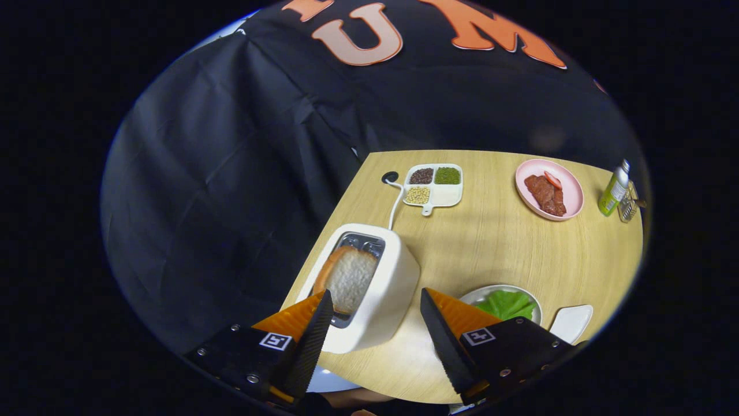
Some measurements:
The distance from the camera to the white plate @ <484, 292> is 0.273 metres.
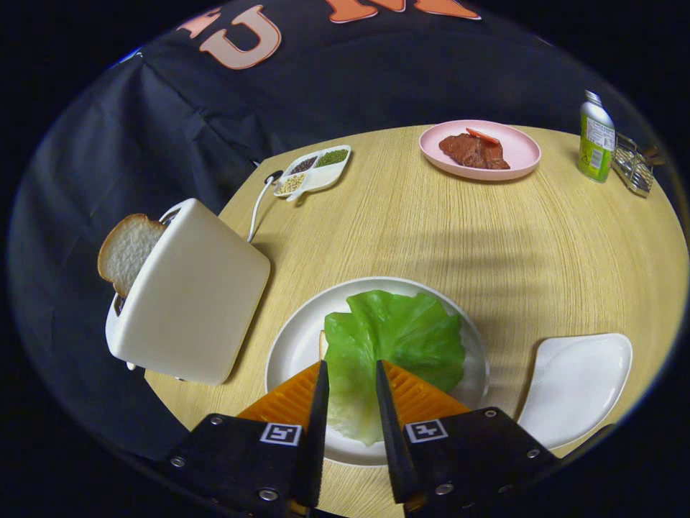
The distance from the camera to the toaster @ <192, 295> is 0.210 metres.
